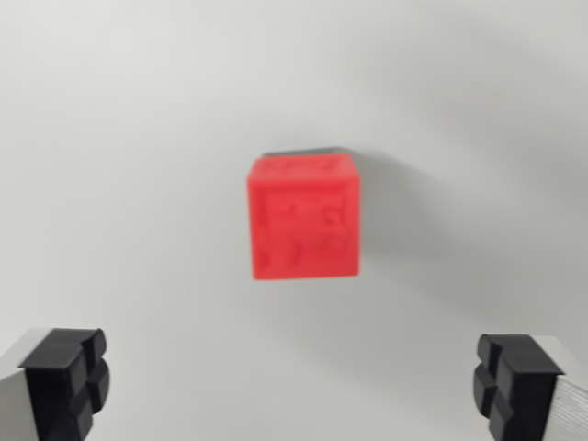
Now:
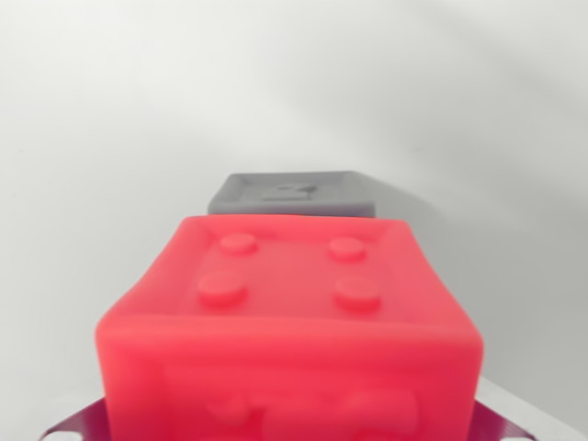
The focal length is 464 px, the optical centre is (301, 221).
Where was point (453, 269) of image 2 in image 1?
[407, 206]
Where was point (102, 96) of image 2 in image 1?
[182, 109]
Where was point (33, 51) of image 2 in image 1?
[140, 85]
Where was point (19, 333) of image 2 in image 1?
[132, 264]
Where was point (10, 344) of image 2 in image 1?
[126, 273]
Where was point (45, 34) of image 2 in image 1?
[147, 74]
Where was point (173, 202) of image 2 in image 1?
[227, 173]
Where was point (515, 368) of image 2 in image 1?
[454, 270]
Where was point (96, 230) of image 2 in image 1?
[180, 194]
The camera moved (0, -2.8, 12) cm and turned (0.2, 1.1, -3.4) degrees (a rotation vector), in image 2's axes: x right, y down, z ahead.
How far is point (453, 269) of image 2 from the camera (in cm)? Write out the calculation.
In image 1: (407, 206)
Lens distortion: small
Without the rotation = (407, 206) rotated by (-0.2, -1.1, 3.4) degrees = (398, 214)
Parallax in x = 398 - 453 = -55 px
Pixels from centre = 398 - 301 = 97 px
Depth = (focal length × move right - pixels from centre × move ahead) / parallax = (464 × 0 - 97 × 12) / (-55) = (0 - 1164) / (-55) = -1164 / (-55) = 21.2 cm
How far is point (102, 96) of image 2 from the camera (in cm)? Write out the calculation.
In image 1: (182, 109)
Lens distortion: small
Without the rotation = (182, 109) rotated by (-0.2, -1.1, 3.4) degrees = (179, 103)
Parallax in x = 179 - 102 = 77 px
Pixels from centre = 179 - 301 = -122 px
Depth = (focal length × move right - pixels from centre × move ahead) / parallax = (464 × 0 - (-122) × 12) / 77 = (0 - (-1464)) / 77 = 1464 / 77 = 19.0 cm
